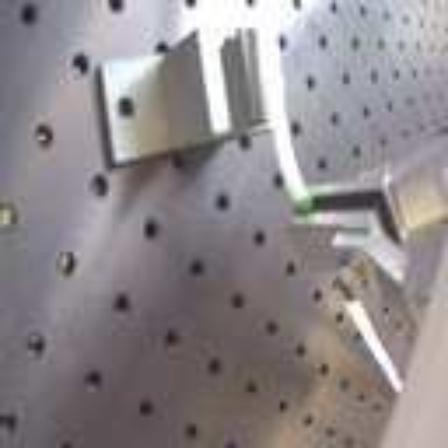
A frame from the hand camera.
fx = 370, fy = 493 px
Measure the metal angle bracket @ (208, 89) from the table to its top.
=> 2.9 cm
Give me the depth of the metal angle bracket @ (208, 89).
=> 12.2 cm
